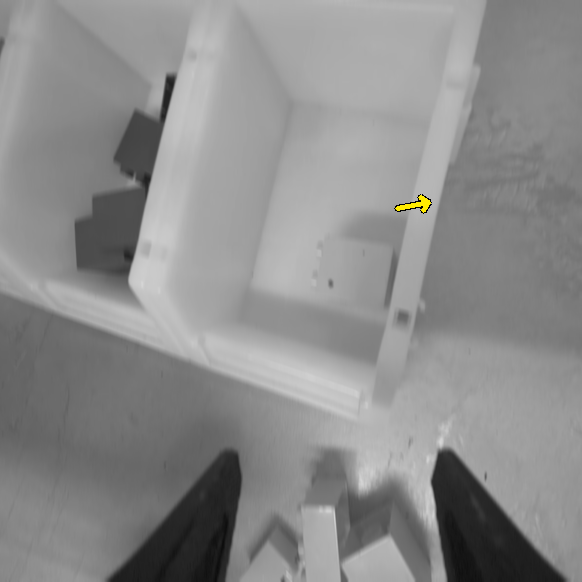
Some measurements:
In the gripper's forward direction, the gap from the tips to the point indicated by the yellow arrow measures 6 cm.
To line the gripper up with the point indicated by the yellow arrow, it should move 4 cm to the right and 6 cm up.
